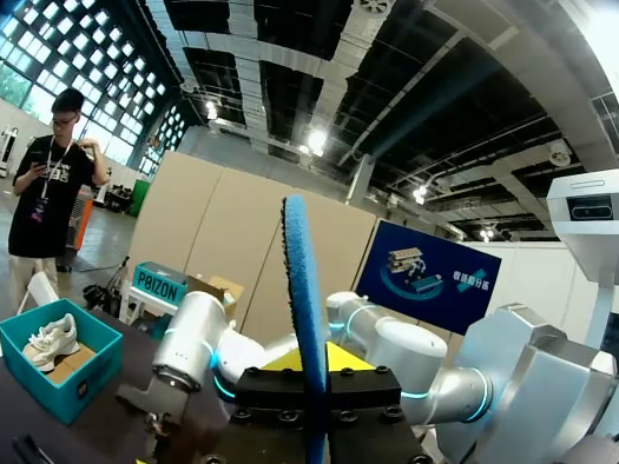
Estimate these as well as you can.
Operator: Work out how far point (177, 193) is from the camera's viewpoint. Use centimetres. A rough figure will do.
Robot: 227 centimetres
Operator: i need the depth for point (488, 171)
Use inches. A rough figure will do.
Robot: 217 inches
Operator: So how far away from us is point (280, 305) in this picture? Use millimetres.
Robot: 2175 millimetres
